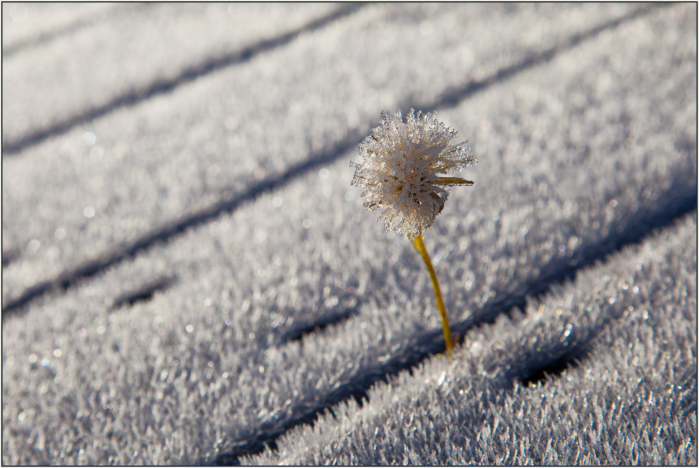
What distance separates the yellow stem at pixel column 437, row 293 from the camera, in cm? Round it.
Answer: 8 cm
